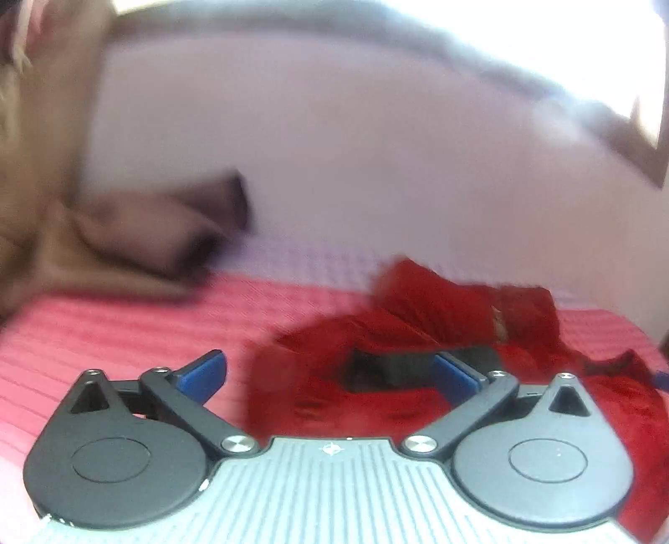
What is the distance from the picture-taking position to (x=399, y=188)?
1.451 feet

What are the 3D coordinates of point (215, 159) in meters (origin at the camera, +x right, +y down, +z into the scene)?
(-0.177, -0.188, 0.429)

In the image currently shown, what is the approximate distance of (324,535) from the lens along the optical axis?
0.040 meters

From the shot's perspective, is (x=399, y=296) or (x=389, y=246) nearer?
(x=399, y=296)

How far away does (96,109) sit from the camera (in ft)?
1.226

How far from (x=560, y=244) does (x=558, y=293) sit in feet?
0.330

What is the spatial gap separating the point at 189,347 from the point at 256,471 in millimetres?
255

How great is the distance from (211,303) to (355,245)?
243mm

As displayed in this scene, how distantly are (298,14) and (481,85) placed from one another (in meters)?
0.284

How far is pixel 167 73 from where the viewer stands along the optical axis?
0.358 m

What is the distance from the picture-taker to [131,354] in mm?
247

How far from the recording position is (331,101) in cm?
38.6

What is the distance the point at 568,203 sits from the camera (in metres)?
0.418

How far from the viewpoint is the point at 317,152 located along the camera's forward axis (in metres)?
0.423

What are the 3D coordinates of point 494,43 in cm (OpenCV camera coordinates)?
(24.1, -35.5, 31.3)

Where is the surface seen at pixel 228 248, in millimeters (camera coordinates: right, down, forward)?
(-154, -50, 448)

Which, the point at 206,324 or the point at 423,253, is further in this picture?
the point at 423,253

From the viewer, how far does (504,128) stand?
1.250ft

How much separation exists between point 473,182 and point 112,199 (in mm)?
550

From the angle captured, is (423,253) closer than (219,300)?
No

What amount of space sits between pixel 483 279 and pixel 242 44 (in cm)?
54.4
